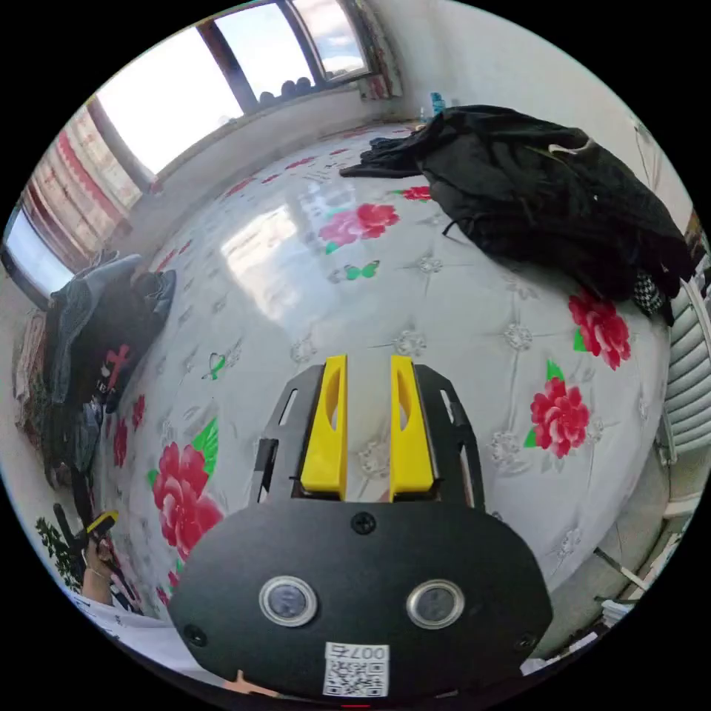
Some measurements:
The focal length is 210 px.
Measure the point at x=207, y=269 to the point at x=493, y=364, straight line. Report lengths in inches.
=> Roughly 26.1 inches.
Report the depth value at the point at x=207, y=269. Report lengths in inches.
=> Roughly 17.9 inches.
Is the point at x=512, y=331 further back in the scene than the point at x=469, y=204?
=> Nope.
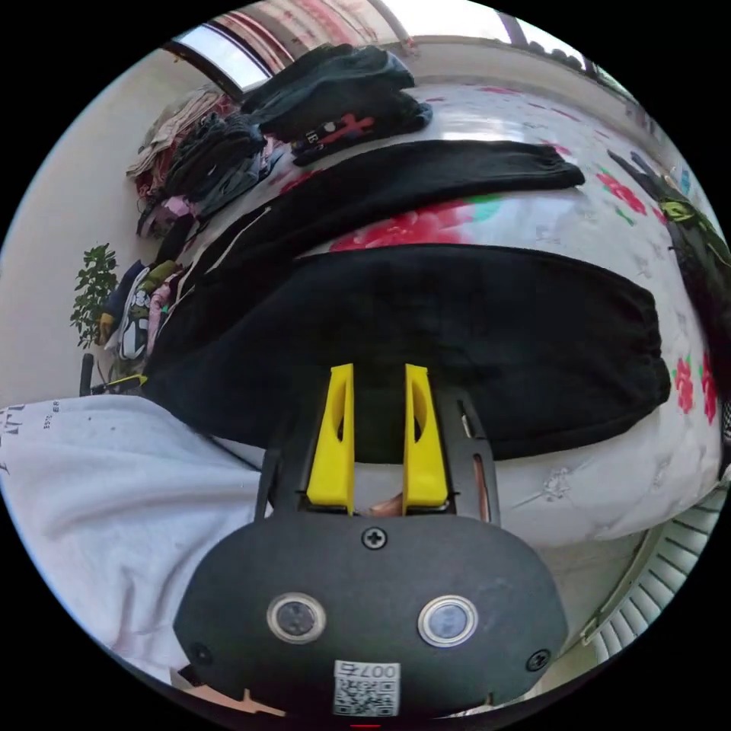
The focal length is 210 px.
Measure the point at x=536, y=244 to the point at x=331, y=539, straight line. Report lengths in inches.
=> Roughly 13.0 inches.
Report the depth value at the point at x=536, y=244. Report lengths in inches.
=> Roughly 7.2 inches.
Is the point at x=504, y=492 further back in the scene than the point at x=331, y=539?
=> Yep.
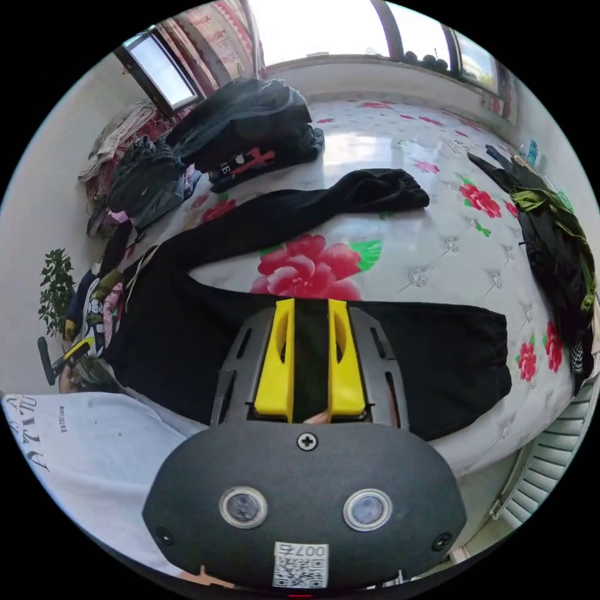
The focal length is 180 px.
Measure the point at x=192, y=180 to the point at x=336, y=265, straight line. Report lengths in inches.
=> Roughly 32.4 inches.
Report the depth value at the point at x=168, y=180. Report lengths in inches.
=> Roughly 19.9 inches.
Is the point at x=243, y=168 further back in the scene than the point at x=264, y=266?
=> Yep.
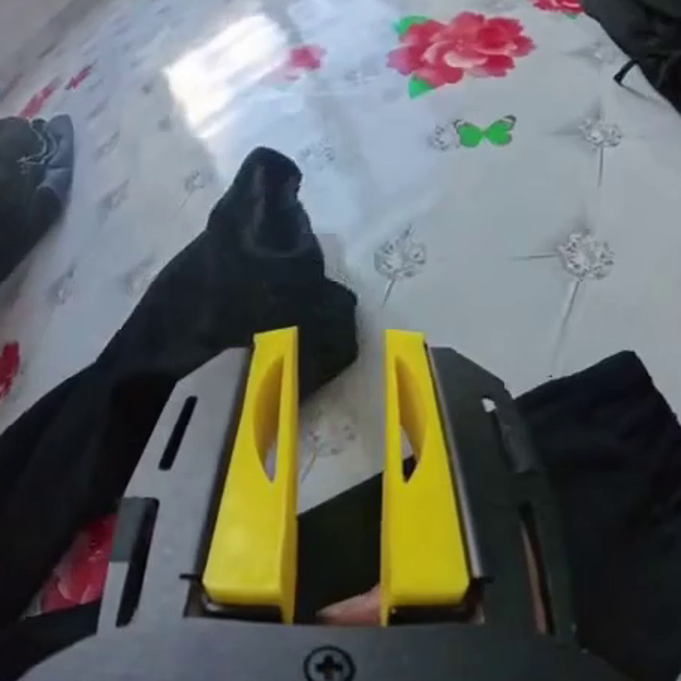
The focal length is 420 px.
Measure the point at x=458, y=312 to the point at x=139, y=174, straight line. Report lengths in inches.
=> Roughly 16.3 inches.
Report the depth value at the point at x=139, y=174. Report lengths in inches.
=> Roughly 17.9 inches.
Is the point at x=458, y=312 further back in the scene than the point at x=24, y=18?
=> Nope.
